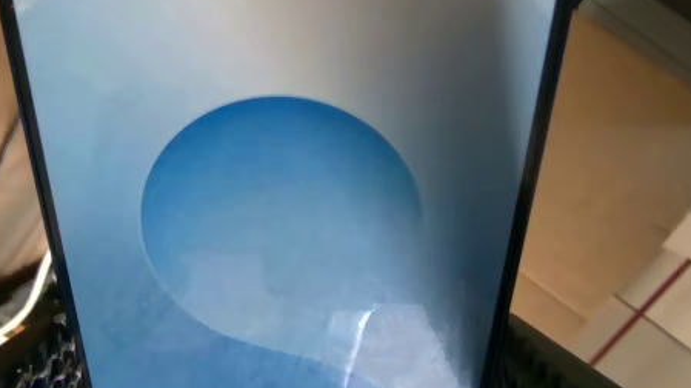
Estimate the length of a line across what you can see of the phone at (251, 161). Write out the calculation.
Real span ≈ 7.6 cm
Edges: (33, 161), (539, 161)
Apparent span = 539 - 33 = 506 px
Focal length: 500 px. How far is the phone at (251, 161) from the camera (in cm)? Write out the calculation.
Distance = focal length × real span / apparent span = 500 × 7.6 / 506 = 7.5 cm
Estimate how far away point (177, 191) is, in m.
0.077
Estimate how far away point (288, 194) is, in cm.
7.8
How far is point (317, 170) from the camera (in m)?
0.076
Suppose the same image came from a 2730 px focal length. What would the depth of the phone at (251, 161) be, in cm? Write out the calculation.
Distance = focal length × real span / apparent span = 2730 × 7.6 / 506 = 41.0 cm
